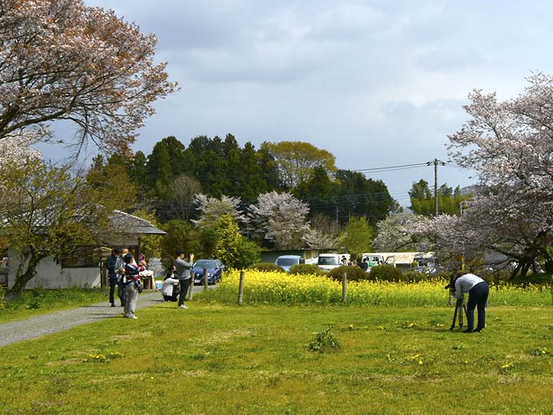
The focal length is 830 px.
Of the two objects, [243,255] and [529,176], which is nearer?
[529,176]

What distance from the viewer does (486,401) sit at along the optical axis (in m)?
8.43

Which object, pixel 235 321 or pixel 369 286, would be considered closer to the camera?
pixel 235 321

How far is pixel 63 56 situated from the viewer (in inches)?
1084

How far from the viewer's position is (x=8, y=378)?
11.3 m

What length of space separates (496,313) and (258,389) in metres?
11.2

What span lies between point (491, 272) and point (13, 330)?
2050 centimetres

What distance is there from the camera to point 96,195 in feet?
105

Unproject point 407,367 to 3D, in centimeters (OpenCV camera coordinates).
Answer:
(175, 212, 1092)

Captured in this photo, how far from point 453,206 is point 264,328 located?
6260 centimetres

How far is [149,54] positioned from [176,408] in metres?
23.2

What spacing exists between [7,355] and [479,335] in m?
7.74

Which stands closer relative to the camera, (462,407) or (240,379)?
(462,407)

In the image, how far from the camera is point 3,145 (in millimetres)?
38467

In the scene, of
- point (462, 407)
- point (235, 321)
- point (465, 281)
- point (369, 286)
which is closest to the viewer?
point (462, 407)

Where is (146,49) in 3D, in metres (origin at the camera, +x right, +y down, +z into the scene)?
(-4.51, -5.63, 30.33)

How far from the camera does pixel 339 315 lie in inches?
794

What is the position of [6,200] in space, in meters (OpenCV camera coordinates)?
(-7.53, -0.22, 25.00)

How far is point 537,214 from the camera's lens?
31913mm

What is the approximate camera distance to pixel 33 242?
31.0 m

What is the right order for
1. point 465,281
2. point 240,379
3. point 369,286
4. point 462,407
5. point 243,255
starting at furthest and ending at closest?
point 243,255, point 369,286, point 465,281, point 240,379, point 462,407

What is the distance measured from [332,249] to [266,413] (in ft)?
236

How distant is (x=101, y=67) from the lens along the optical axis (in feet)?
93.1
